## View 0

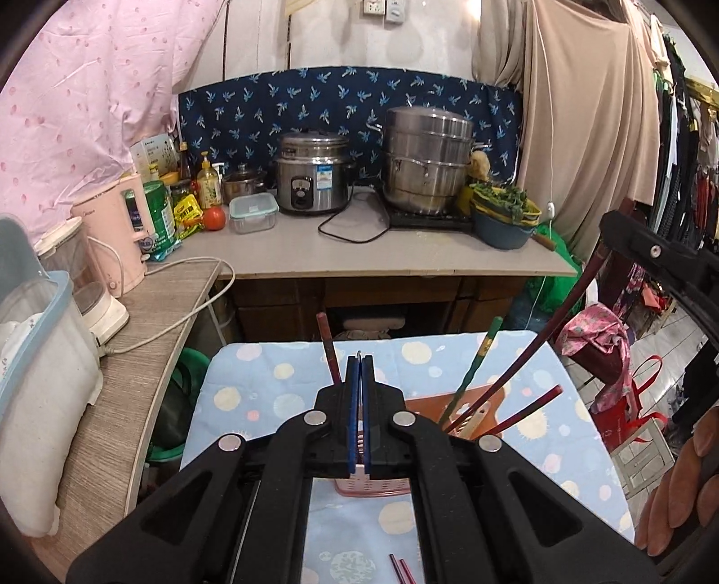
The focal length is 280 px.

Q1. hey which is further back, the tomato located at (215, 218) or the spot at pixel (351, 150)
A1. spot at pixel (351, 150)

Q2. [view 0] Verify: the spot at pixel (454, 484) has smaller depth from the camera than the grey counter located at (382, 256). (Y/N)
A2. Y

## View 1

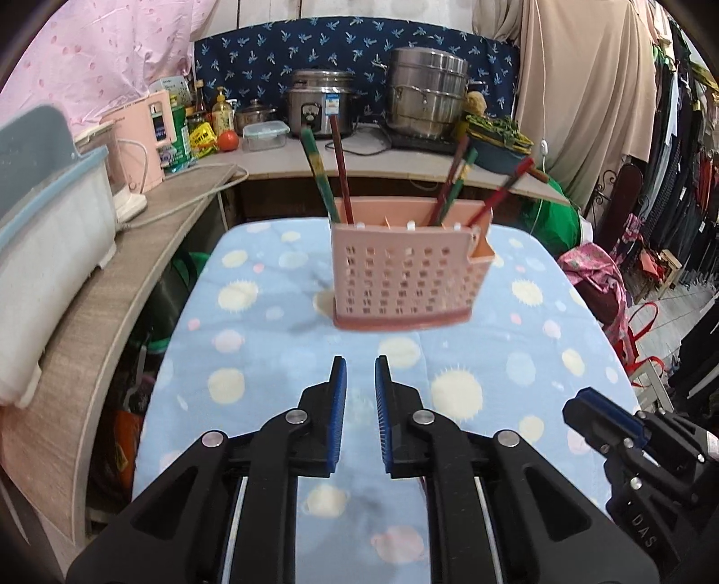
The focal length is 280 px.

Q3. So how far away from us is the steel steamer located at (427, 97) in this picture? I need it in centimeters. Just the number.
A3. 68.4

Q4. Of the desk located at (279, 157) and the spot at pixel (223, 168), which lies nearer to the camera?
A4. spot at pixel (223, 168)

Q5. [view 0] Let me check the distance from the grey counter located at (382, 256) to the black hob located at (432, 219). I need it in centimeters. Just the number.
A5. 24.5

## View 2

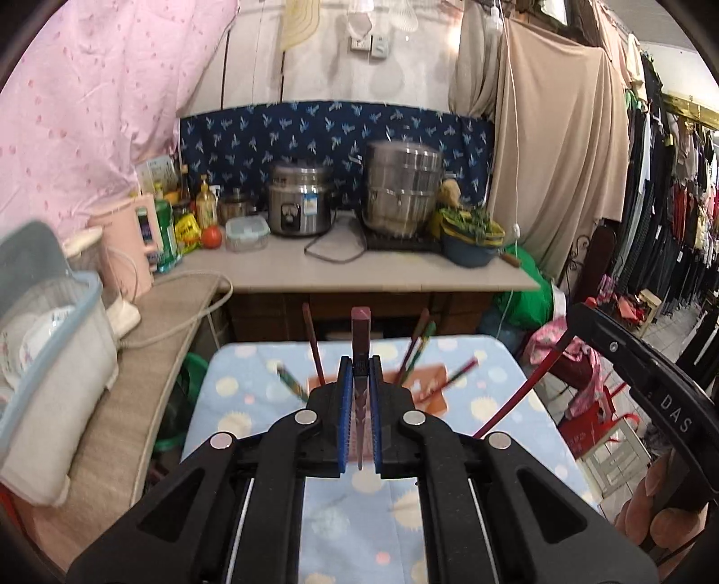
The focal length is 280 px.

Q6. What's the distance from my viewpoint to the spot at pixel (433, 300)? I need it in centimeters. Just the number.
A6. 98.3

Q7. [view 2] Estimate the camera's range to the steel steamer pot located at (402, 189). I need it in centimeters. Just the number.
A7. 84.2

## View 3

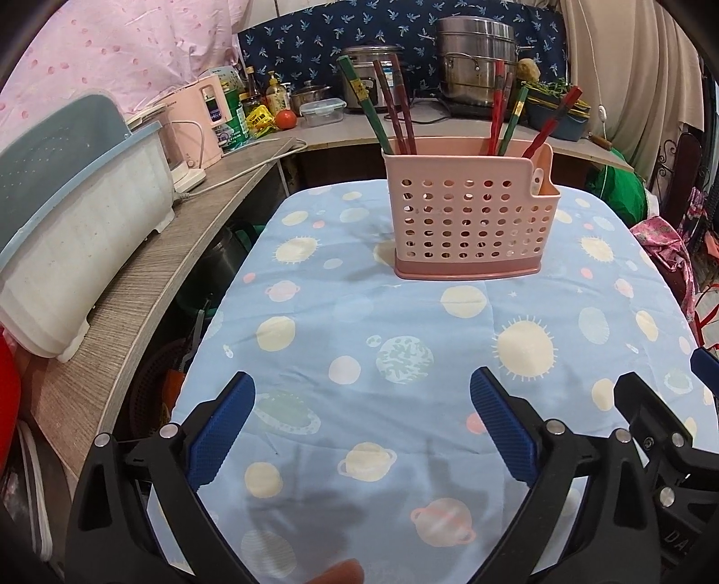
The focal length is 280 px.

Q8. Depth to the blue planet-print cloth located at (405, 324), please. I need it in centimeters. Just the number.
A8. 27.3

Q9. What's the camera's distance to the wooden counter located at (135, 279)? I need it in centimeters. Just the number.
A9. 29.7

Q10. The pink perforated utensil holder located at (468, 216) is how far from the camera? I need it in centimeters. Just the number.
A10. 24.6

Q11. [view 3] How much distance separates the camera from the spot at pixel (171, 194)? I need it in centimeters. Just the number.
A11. 37.5

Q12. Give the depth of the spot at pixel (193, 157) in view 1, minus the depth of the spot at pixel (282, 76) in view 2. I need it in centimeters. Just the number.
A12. -21.2

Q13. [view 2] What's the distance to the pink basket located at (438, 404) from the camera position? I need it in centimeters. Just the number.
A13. 36.0

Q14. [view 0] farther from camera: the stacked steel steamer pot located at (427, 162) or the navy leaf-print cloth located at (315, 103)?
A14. navy leaf-print cloth

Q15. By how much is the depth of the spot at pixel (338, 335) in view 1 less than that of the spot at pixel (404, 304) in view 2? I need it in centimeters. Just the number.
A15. 61.9

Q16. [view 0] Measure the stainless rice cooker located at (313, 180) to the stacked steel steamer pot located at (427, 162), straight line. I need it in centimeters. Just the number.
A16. 33.8

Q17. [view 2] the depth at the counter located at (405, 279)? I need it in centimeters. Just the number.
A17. 80.6

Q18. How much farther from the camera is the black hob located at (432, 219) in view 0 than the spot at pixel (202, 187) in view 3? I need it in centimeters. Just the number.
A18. 32.3

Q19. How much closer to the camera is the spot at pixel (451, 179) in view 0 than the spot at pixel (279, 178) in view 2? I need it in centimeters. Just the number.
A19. 12.8

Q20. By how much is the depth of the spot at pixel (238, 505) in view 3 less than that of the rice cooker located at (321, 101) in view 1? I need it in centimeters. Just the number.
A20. 58.3

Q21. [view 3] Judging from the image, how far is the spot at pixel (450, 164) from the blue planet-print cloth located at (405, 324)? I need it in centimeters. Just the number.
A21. 15.8

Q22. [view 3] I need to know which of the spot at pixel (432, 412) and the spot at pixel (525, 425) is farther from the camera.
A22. spot at pixel (432, 412)

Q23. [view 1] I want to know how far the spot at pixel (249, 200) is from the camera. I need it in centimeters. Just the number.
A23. 78.9

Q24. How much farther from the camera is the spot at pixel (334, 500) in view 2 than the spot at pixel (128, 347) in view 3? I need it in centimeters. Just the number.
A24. 9.7

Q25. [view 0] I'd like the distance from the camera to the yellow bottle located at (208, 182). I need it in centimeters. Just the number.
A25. 81.9

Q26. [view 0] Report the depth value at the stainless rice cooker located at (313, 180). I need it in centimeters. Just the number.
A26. 77.9

